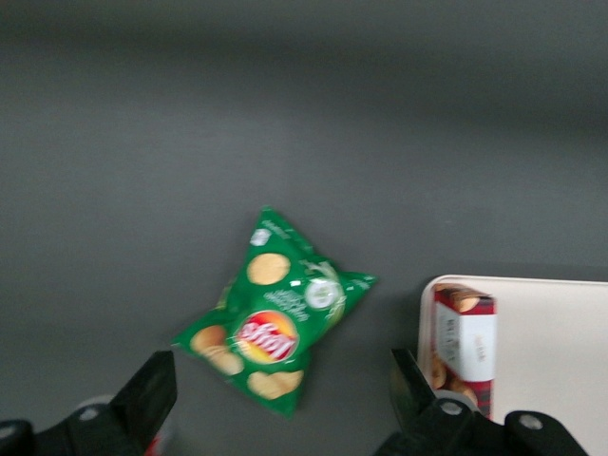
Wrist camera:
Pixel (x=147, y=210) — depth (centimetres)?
46.3
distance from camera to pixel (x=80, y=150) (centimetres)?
46.7
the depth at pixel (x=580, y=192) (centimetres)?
48.1
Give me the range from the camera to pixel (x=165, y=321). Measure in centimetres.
46.9
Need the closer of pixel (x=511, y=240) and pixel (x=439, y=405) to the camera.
pixel (x=439, y=405)
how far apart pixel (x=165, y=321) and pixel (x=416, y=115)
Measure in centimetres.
41.5
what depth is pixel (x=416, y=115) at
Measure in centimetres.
47.0
